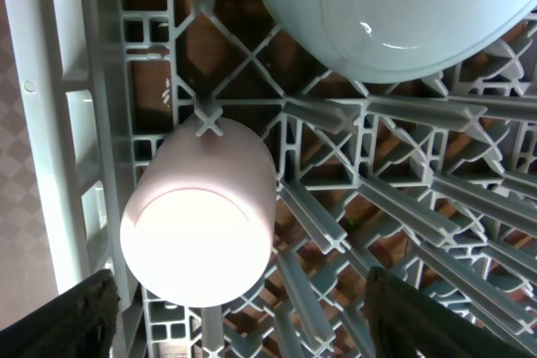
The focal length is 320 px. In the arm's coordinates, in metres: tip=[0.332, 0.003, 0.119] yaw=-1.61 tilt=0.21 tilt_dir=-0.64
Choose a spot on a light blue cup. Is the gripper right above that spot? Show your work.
Light blue cup: at (386, 41)
Spot straight below the gripper: (226, 262)
Offset right in the image ≈ 0.062 m
Offset up in the image ≈ 0.077 m
Image right, in the arm's axes = (cos(yaw), sin(yaw)) = (cos(-1.61), sin(-1.61)) = (-0.039, -0.999)
Image up, in the arm's axes = (-sin(yaw), cos(yaw)) = (0.999, -0.039)
Move = offset right * image right + offset up * image up = 0.062 * (-0.039, -0.999) + 0.077 * (0.999, -0.039) = (0.075, -0.065) m
Goal = tip + move = (0.332, 0.003) + (0.075, -0.065) = (0.407, -0.062) m
Length of the move = sqrt(0.075^2 + (-0.065)^2) = 0.099 m
Lined up (within 0.02 m)? 0.099 >= 0.02, so no
